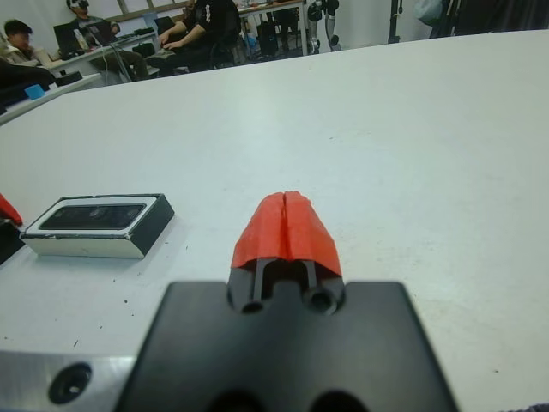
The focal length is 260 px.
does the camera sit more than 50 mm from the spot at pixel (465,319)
Yes.

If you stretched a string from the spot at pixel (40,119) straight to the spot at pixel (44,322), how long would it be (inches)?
Approx. 28 in.

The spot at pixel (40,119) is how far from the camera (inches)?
Approx. 24 in.

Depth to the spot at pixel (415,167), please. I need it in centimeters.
Approx. 21 cm.

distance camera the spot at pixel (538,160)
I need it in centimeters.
Approx. 19 cm.

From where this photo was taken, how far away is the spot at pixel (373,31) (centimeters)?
Approx. 287 cm.

